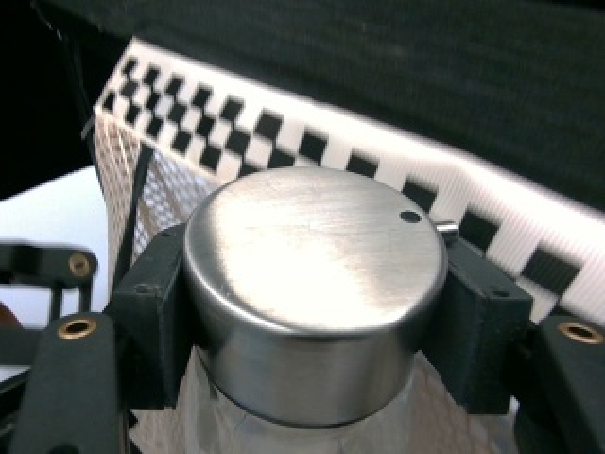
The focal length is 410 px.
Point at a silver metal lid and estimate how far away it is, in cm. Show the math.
Pixel: (316, 250)
Endpoints: (193, 296), (433, 296)
Apparent span = 433 - 193 = 240 px
True span: about 4.0 cm
Depth = focal length * true span / apparent span = 410 * 4.0 / 240 = 6.8 cm
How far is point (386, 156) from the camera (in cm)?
10.1
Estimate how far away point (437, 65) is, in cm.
14.9
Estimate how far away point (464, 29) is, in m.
0.183
